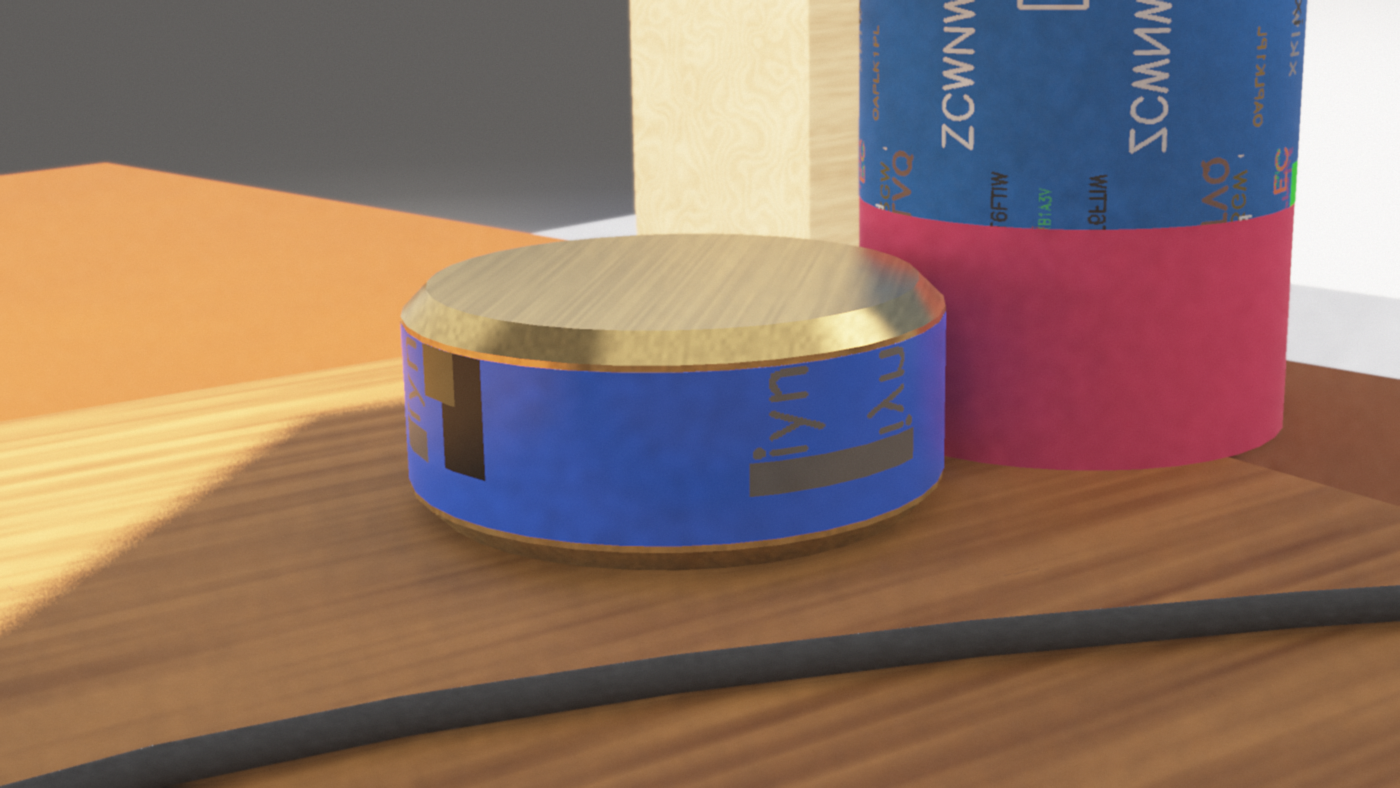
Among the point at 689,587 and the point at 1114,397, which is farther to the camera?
the point at 1114,397

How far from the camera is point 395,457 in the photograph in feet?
1.112

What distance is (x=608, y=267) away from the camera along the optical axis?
1.041ft

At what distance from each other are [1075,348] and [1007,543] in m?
0.044

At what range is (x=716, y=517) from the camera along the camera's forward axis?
0.903 feet

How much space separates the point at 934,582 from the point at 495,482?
0.209ft

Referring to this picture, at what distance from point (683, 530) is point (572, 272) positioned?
57 mm

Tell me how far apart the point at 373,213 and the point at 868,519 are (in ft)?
1.113

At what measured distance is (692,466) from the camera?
0.273m

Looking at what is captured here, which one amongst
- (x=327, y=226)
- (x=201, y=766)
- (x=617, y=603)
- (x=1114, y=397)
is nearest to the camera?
(x=201, y=766)

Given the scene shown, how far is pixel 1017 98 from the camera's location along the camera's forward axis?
0.312 meters

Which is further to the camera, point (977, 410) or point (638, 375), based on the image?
point (977, 410)

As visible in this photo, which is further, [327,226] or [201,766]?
[327,226]

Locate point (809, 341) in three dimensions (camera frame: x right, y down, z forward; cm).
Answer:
(1.5, -0.7, 27.5)

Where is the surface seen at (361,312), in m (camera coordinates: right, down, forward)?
(-0.078, -0.019, 0.456)

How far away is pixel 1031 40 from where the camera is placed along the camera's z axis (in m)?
0.309

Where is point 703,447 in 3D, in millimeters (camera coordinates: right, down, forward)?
(0, 7, 272)

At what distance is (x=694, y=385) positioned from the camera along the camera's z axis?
0.270 m

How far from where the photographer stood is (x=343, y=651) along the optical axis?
25.3 centimetres

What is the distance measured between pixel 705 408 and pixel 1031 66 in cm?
8.4

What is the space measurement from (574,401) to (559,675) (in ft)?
0.169

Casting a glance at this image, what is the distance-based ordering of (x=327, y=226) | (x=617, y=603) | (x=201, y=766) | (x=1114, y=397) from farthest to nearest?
(x=327, y=226), (x=1114, y=397), (x=617, y=603), (x=201, y=766)

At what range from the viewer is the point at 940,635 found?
244 millimetres
